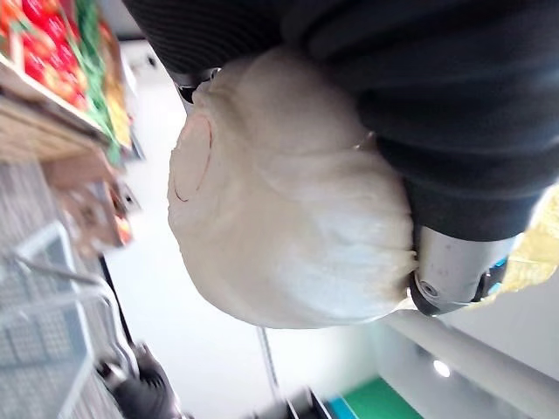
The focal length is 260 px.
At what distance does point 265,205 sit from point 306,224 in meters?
0.014

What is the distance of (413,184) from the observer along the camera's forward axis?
74 millimetres

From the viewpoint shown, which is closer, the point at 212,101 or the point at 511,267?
the point at 212,101

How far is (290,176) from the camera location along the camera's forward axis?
0.075 meters

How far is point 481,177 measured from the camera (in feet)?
0.190

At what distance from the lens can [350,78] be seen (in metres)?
0.059

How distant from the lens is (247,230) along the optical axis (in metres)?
0.083

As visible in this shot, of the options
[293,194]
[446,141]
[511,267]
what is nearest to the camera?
[446,141]

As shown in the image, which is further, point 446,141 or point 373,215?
point 373,215

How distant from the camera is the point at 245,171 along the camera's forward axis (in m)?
0.082

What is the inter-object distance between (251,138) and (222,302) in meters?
0.060

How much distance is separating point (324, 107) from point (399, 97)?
0.072ft

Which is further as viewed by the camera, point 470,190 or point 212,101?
point 212,101

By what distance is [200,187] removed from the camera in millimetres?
91

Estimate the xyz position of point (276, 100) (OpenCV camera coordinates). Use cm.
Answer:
(-0.3, -3.3, 7.6)

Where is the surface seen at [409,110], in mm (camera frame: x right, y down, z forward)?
(26, -23, 56)

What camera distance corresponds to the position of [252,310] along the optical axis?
0.095 m

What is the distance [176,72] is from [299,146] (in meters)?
0.059

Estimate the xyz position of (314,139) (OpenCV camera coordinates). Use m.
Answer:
(0.008, -0.022, 0.074)

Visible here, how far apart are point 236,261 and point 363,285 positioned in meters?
0.043

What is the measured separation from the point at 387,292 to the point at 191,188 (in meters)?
0.077

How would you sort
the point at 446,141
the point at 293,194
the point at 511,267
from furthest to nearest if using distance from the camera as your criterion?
the point at 511,267, the point at 293,194, the point at 446,141

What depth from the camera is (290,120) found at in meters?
0.075
